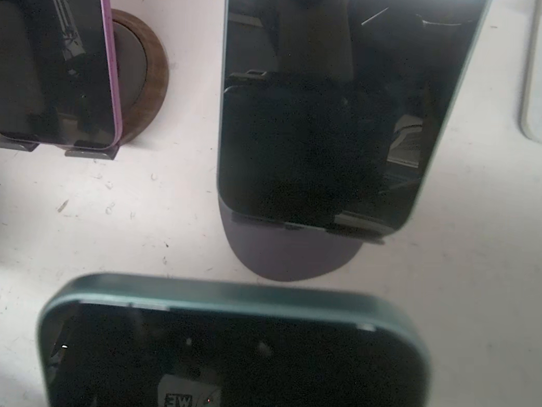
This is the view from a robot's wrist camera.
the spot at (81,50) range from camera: 14.8 cm
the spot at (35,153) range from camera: 20.0 cm
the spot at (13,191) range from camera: 19.3 cm
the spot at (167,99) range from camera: 21.4 cm
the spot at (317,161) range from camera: 12.5 cm
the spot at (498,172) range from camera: 22.0 cm
